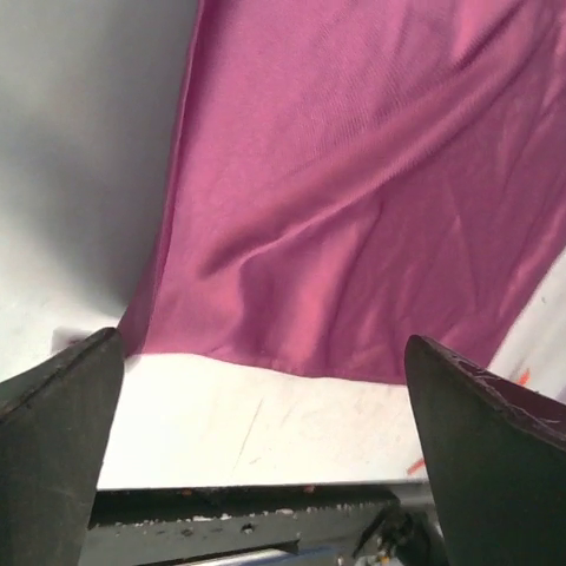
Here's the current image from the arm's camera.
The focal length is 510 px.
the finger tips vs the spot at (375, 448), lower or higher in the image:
Higher.
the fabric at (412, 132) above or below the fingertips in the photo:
Above.
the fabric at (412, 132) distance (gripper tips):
0.174 m.
